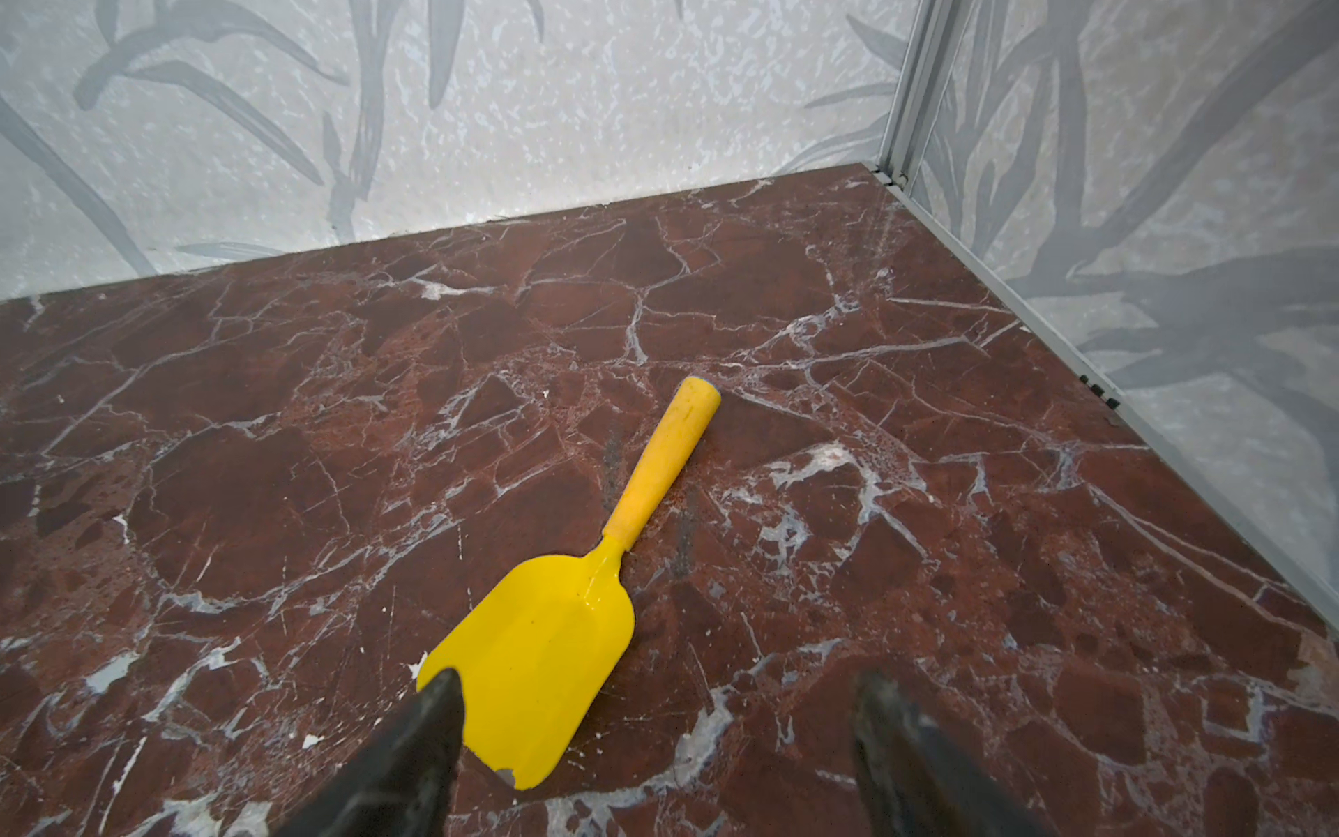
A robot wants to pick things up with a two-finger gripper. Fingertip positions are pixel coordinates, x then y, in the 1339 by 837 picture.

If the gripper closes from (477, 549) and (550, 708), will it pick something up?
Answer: No

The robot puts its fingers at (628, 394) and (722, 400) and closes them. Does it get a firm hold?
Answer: No

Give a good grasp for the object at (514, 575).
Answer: [[496, 579], [654, 648]]

